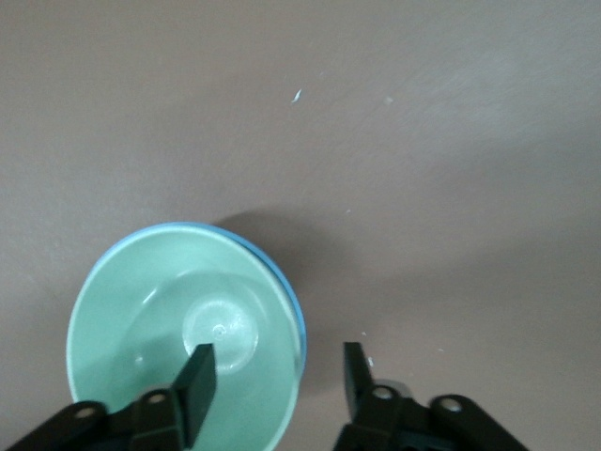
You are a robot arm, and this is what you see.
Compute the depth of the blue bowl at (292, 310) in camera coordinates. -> 0.174 m
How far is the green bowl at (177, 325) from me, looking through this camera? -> 0.223 m
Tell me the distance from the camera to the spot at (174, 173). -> 0.242 m
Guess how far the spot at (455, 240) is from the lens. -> 0.232 m
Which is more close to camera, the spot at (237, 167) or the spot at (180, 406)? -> the spot at (180, 406)
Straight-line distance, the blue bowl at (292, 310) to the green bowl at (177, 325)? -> 0.089 m
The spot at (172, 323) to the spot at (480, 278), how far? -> 0.196 m
